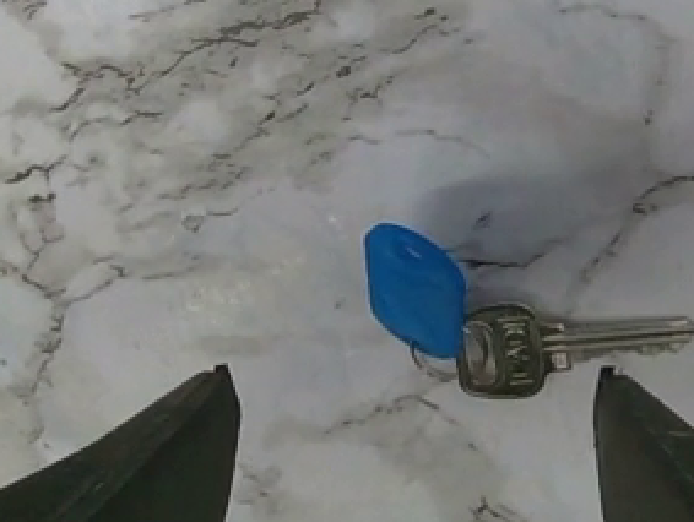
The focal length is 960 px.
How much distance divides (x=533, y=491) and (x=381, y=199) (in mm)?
81

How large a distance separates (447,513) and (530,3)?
125 mm

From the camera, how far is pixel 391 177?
207 mm

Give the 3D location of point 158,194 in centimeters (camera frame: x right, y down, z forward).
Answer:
(-4.2, -1.5, 22.4)

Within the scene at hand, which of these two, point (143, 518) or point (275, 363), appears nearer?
point (143, 518)

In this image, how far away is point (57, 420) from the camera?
0.259m

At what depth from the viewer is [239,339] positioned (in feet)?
0.768

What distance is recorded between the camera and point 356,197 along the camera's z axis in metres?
0.211

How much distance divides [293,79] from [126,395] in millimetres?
96

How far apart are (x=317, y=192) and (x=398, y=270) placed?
0.035 metres

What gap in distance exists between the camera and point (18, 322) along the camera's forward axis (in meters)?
0.249

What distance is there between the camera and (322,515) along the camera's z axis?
248 millimetres

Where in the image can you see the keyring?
[440,373]

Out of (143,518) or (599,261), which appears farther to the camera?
(599,261)

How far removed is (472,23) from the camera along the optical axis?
19.0 centimetres

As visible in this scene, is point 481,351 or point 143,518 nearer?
point 143,518

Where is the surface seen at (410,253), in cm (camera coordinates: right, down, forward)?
(1.2, -0.1, 18.4)

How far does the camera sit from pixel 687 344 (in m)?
0.203
